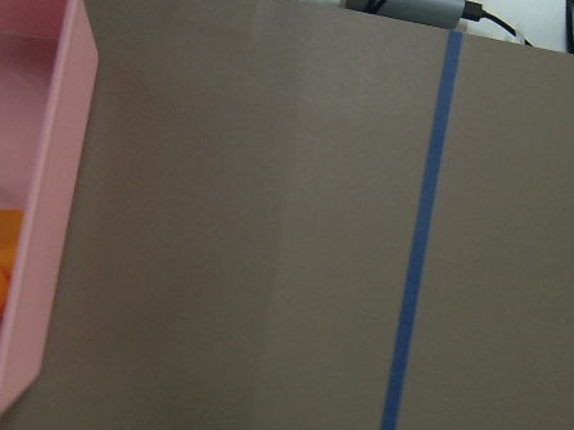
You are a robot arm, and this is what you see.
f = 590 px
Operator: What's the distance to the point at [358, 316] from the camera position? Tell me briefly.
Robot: Approximately 15.3 inches.
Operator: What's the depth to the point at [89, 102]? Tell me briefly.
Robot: The camera is 14.7 inches from the point at [89, 102].
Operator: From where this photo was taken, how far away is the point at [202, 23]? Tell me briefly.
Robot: Looks like 15.5 inches.
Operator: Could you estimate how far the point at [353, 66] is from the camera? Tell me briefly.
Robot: The camera is 15.9 inches from the point at [353, 66].
